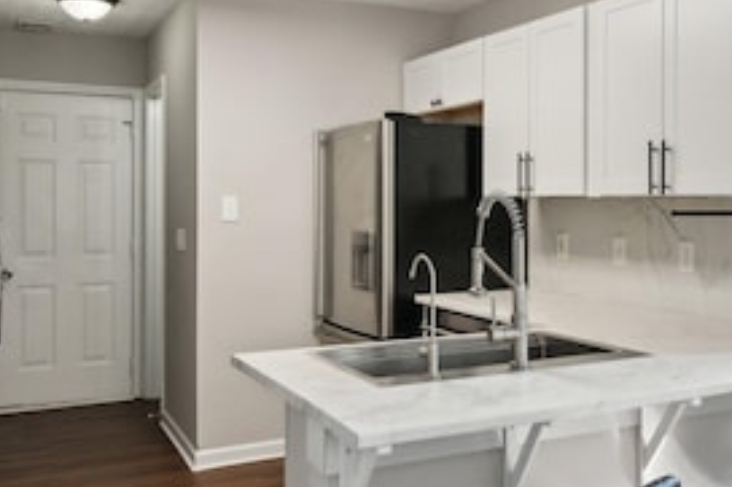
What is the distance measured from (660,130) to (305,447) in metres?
1.68

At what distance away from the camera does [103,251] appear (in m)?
6.13

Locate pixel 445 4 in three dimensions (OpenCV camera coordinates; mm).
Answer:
(448, -1319, 4833)

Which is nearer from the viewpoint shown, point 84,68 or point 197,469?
point 197,469

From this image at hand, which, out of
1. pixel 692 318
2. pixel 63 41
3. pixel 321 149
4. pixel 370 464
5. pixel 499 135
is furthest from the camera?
pixel 63 41

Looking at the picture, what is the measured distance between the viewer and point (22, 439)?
5.24 meters

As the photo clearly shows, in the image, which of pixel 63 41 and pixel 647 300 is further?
pixel 63 41

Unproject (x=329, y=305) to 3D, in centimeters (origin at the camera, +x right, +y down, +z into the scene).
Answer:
(-17, 32, 466)

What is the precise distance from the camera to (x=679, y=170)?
2905 mm

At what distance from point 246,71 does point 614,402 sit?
3.24 meters

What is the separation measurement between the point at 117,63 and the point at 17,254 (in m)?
1.39

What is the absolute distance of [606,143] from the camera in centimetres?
330

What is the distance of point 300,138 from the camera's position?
15.7ft

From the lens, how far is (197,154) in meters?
4.61

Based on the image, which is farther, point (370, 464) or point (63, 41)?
point (63, 41)

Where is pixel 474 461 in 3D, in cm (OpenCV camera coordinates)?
(25, 50, 202)

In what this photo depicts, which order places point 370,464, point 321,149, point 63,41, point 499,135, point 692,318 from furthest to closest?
point 63,41 → point 321,149 → point 499,135 → point 692,318 → point 370,464

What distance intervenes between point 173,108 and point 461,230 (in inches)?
78.3

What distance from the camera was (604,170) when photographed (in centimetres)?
333

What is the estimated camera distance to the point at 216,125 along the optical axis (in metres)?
4.64

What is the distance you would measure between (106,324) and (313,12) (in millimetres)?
2653

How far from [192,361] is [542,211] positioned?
1.95 metres

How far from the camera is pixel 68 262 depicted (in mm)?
6048
